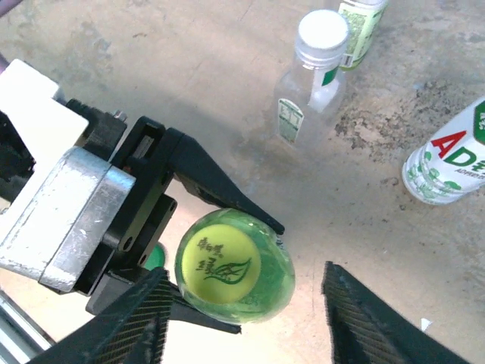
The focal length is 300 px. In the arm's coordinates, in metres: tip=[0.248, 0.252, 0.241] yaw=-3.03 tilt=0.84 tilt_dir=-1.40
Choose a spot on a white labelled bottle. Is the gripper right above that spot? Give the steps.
White labelled bottle: at (447, 163)
Going straight down, the gripper lands at: (250, 282)
Offset right in the image ≈ 0.167 m
Offset up in the image ≈ 0.101 m
Image right, in the arm's axes = (cos(yaw), sin(yaw)) = (cos(-3.03), sin(-3.03)) = (-0.994, -0.111)
Image up, in the arm's axes = (-sin(yaw), cos(yaw)) = (0.111, -0.994)
Move = offset right × image right + offset up × image up = 0.167 × (-0.994, -0.111) + 0.101 × (0.111, -0.994) = (-0.155, -0.119) m
Target = tip + move = (0.248, 0.252) + (-0.155, -0.119) = (0.093, 0.133) m
Distance to move = √((-0.155)² + (-0.119)²) = 0.195 m
Lined up (within 0.02 m)? 0.195 ≥ 0.02, so no
